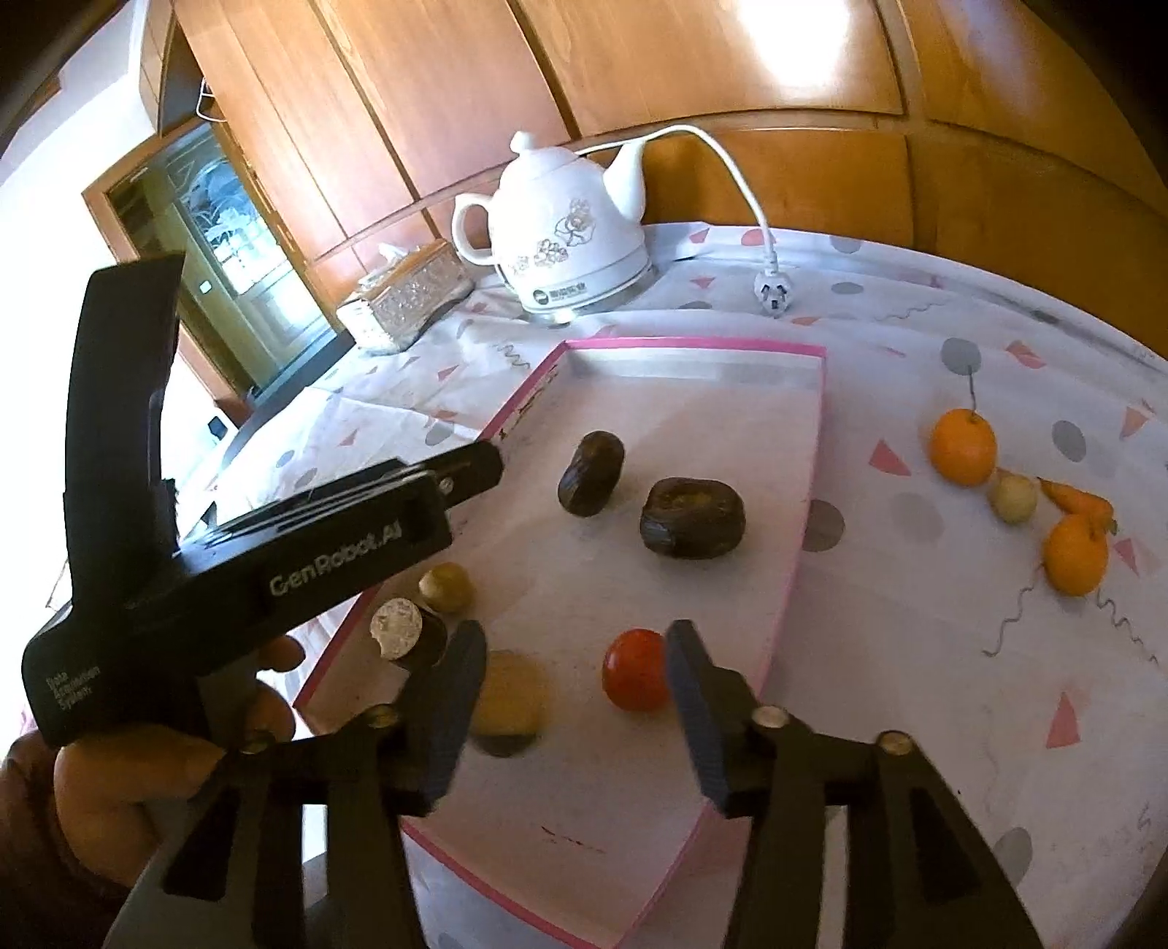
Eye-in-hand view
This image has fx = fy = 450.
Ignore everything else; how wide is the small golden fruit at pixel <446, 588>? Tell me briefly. About 1 inch across.
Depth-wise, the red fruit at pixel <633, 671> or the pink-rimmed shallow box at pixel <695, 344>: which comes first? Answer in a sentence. The red fruit is nearer.
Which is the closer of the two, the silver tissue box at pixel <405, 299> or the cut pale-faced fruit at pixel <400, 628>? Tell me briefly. The cut pale-faced fruit, I think.
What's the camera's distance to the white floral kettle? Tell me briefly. 13 inches, roughly.
